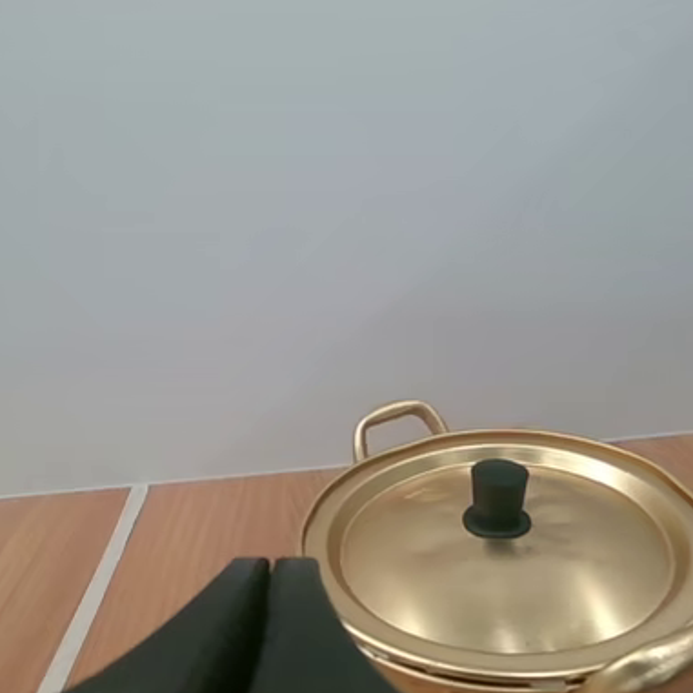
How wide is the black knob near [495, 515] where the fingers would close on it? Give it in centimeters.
about 2.0cm
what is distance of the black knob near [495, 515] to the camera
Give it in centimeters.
about 28.2cm
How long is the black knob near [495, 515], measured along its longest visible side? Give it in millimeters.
about 31mm
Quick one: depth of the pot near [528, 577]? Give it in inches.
about 10.3in
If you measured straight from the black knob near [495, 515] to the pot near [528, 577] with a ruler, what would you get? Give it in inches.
about 1.2in
